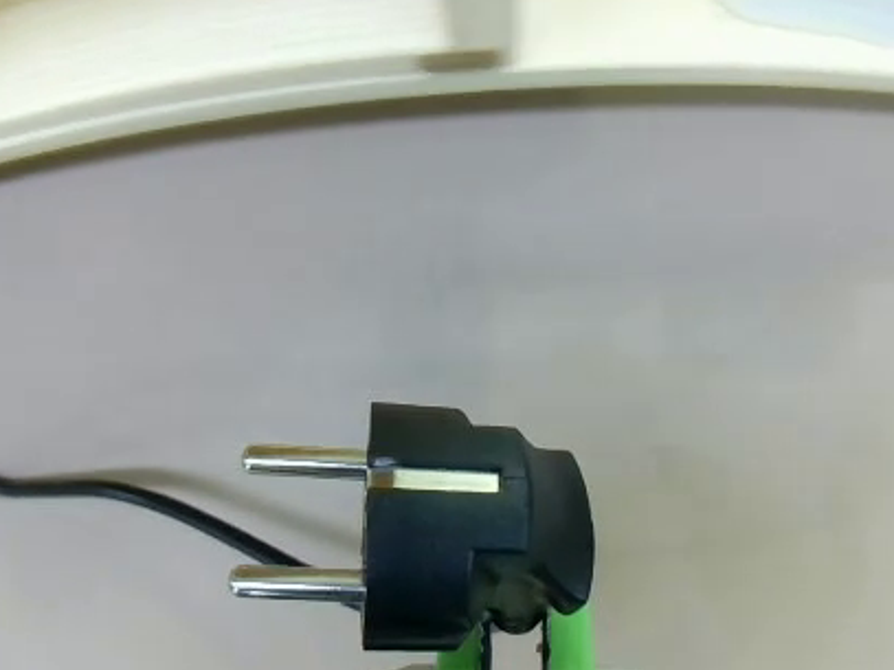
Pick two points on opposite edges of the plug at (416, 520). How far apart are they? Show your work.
Real size ≈ 3.6 cm
Endpoints: (406, 649), (425, 406)
Size in the image = √((425 − 406)² + (649 − 406)²) = 244 px
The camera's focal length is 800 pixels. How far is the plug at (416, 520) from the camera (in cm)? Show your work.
Depth = focal length × real size ÷ size in the image = 800 × 3.6 ÷ 244 = 11.8 cm
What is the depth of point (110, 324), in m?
0.271
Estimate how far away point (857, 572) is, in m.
0.266
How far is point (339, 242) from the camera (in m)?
0.265
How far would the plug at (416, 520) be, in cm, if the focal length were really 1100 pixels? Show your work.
Depth = focal length × real size ÷ size in the image = 1100 × 3.6 ÷ 244 = 16.2 cm
